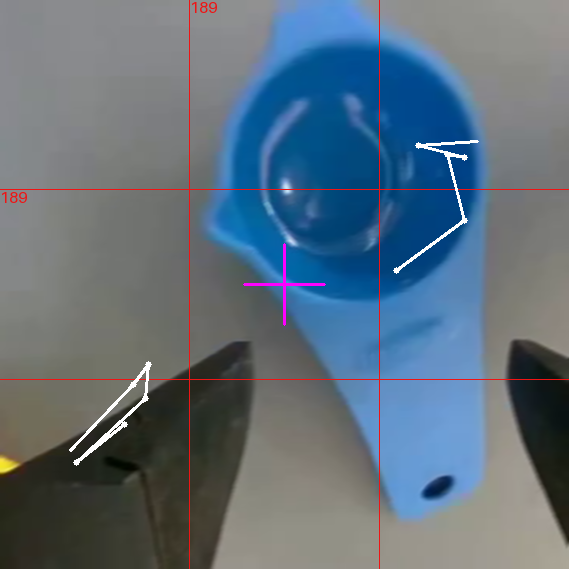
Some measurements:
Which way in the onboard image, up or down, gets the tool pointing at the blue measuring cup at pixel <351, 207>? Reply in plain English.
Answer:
Move the hand up.
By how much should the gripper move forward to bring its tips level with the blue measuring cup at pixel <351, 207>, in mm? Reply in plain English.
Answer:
About 30 millimeters along the axis.
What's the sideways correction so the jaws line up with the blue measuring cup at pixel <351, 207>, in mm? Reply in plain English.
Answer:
9 millimeters left, approximately.
